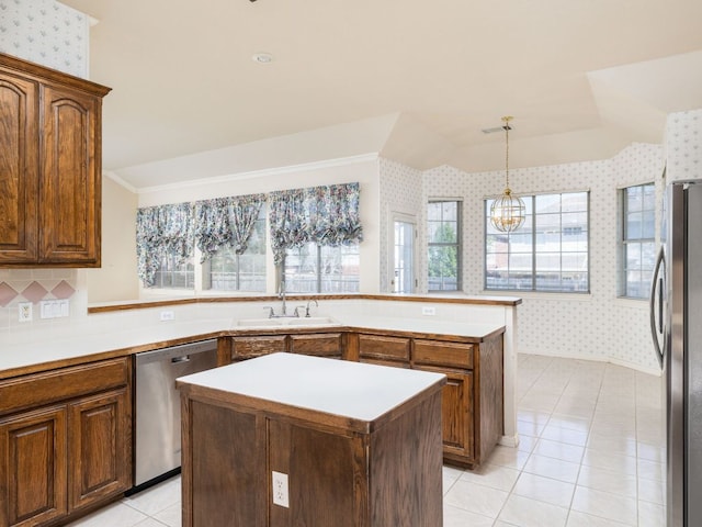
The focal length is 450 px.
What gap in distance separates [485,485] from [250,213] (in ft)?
16.0

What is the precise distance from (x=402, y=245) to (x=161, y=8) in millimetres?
4128

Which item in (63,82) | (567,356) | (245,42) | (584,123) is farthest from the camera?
(567,356)

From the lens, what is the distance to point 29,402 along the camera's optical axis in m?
2.16

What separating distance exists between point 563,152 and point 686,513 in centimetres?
506

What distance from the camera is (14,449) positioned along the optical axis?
6.92 feet

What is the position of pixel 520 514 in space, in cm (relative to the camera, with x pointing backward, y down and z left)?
(-252, 141, -96)

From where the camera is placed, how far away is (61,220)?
2.55m

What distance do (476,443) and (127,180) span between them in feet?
23.4

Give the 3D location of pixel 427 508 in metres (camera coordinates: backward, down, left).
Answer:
(-1.68, 0.92, -0.29)

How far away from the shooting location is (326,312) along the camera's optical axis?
418cm

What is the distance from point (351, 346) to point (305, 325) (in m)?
0.40

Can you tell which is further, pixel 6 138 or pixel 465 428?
pixel 465 428

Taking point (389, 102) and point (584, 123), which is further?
point (584, 123)

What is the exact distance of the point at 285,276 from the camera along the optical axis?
6434mm

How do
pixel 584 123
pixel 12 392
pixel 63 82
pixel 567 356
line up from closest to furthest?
pixel 12 392
pixel 63 82
pixel 584 123
pixel 567 356

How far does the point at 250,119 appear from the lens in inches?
191

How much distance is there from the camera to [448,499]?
2.70 metres

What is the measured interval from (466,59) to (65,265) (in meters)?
3.13

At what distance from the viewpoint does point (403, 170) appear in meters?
6.04

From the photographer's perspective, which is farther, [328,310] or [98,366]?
[328,310]

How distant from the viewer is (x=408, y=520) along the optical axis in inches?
61.4

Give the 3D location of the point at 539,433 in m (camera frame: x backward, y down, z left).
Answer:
(-3.68, 1.40, -1.55)
